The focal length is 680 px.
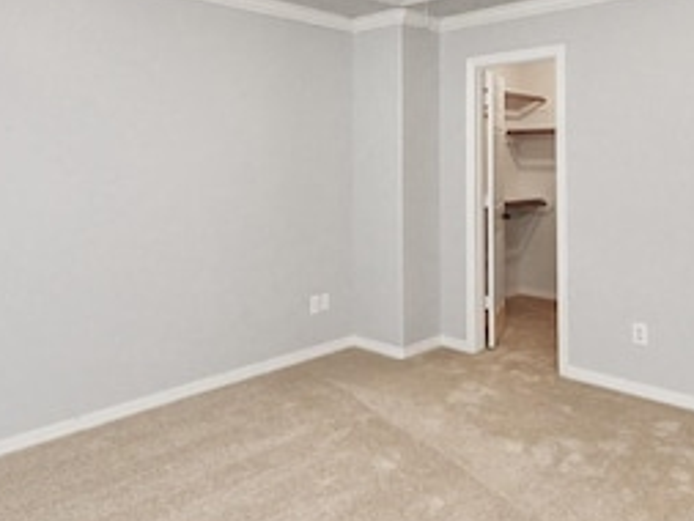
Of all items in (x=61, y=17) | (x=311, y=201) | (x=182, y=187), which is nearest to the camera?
(x=61, y=17)

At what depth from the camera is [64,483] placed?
3.01 m

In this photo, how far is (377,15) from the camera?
4382 millimetres

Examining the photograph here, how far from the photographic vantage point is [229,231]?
13.4 feet

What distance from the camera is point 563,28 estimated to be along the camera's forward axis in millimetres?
3954

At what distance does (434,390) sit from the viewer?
159 inches

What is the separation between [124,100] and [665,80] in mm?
2897

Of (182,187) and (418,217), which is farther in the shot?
(418,217)

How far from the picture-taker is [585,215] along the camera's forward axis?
403cm

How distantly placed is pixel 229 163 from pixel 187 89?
1.65 ft

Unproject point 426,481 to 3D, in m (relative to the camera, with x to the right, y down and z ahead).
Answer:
(0.33, 0.87, 2.99)

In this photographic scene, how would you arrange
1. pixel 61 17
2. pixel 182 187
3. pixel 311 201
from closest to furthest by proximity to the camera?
pixel 61 17
pixel 182 187
pixel 311 201

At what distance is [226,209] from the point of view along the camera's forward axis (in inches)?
159

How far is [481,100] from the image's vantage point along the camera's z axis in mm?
4521

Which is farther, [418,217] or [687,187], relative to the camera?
[418,217]

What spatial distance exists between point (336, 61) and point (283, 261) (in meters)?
1.39

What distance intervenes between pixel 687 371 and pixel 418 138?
211 centimetres

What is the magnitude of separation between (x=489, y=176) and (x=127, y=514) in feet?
10.1

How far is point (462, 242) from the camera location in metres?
4.71

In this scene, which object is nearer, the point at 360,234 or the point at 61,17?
the point at 61,17

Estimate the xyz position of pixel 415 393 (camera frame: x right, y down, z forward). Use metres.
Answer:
(0.39, 0.70, 3.99)

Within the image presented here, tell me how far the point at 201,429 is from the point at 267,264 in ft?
3.71

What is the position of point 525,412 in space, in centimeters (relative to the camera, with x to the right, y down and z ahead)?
(93, 75, 371)
